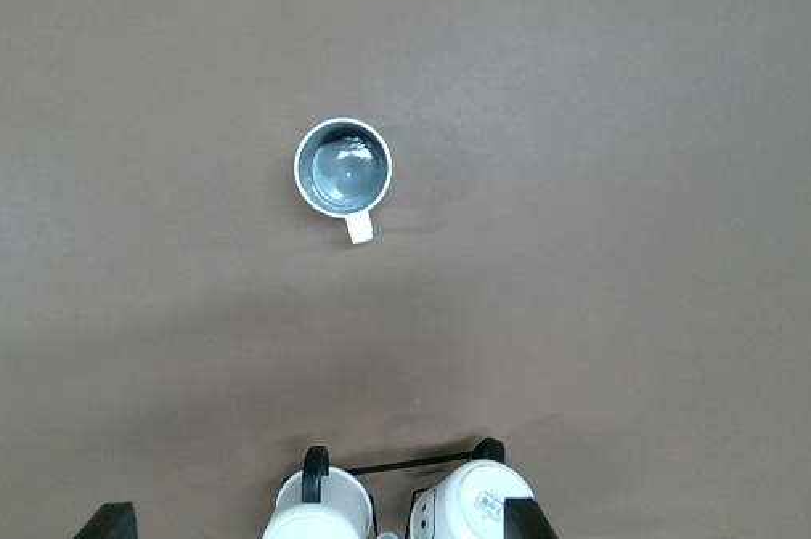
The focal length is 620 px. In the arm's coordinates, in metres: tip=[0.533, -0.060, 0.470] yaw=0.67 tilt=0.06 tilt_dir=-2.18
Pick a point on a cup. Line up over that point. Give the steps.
Cup: at (456, 523)
Where the gripper would land: (376, 280)
Error right in the image ≈ 0.070 m
Error up in the image ≈ -0.184 m
Image right, in the arm's axes = (cos(yaw), sin(yaw)) = (cos(0.67), sin(0.67)) = (0.784, 0.621)
Image up, in the arm's axes = (-sin(yaw), cos(yaw)) = (-0.621, 0.784)
Move = error right · image right + error up · image up = 0.070 · (0.784, 0.621) + (-0.184) · (-0.621, 0.784) = (0.169, -0.101) m
Goal = tip + move = (0.533, -0.060) + (0.169, -0.101) = (0.702, -0.161) m
Distance to move = √(0.169² + (-0.101)²) = 0.197 m
Lined up before the move (within 0.02 m)? 0.197 ≥ 0.02, so no
